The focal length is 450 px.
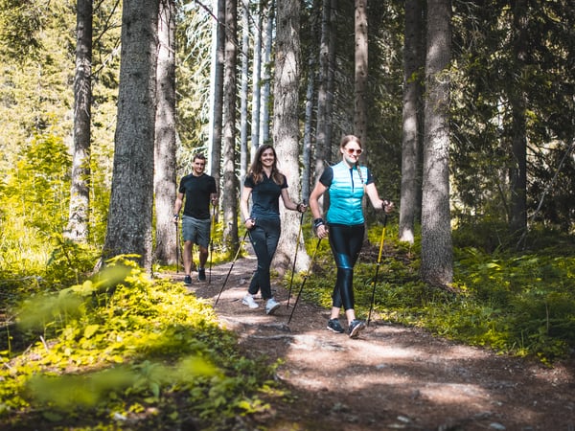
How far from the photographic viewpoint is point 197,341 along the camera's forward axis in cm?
436

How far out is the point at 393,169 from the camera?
70.3 ft

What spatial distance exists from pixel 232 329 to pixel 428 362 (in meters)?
2.26

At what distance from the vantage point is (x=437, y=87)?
8.67 m

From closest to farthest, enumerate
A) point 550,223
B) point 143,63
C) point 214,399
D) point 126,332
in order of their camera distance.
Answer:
point 214,399 → point 126,332 → point 143,63 → point 550,223

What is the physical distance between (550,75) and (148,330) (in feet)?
34.4

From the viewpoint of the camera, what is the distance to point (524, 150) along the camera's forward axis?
45.2 feet

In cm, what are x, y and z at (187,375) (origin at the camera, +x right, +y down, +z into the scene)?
(-79, 127, 358)

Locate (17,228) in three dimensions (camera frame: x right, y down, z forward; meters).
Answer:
(-5.61, 0.27, 9.44)

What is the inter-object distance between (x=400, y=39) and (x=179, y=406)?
20048mm

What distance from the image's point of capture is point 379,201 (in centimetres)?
579

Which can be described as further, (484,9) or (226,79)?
(226,79)

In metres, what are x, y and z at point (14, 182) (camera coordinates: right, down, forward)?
(-6.01, -0.73, 10.00)

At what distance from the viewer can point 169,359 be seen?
4078mm

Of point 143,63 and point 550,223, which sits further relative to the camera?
point 550,223

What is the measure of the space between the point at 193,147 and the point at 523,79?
23.2 metres

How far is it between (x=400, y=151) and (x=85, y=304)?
18590mm

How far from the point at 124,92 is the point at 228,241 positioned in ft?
33.0

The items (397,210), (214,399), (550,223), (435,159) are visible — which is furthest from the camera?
(397,210)

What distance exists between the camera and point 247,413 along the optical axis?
319 centimetres

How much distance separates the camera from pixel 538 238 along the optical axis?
1335cm

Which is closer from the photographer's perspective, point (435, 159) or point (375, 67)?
point (435, 159)

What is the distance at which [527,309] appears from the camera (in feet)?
18.9
